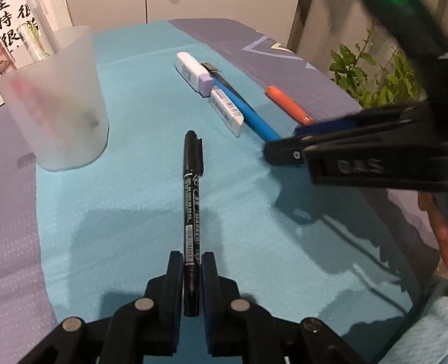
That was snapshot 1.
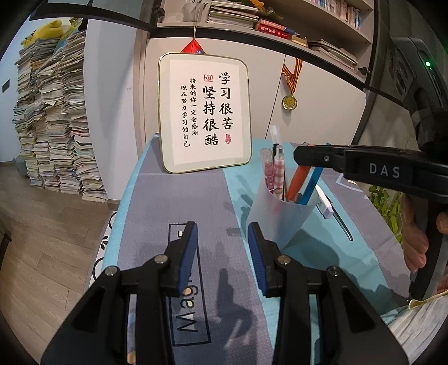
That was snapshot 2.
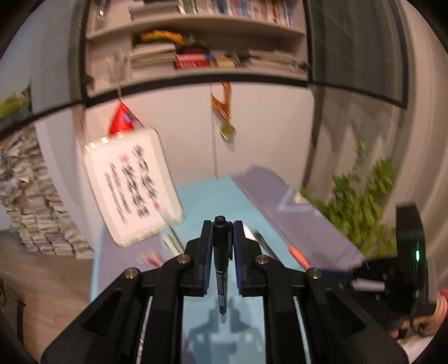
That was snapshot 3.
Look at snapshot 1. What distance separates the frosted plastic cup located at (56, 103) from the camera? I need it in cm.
about 11.2 centimetres
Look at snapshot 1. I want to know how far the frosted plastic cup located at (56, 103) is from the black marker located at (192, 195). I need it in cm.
about 10.8 centimetres
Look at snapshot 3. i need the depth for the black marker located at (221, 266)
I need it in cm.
about 12.1 centimetres
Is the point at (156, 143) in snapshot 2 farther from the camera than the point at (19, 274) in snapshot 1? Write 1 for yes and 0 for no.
1
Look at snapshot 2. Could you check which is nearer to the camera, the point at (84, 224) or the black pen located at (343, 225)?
the black pen located at (343, 225)
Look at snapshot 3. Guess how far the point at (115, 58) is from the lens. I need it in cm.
about 44.3 centimetres
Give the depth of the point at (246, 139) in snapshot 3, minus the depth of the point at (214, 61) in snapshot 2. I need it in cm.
45.6 centimetres
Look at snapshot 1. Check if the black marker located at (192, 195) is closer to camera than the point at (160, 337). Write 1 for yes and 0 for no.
0
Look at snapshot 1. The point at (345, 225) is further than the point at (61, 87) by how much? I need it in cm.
about 5.7 centimetres
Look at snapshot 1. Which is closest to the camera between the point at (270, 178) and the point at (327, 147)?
the point at (327, 147)
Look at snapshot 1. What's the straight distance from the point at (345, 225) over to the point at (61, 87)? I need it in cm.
about 22.0 centimetres
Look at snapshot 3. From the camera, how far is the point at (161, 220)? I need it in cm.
about 38.8 centimetres
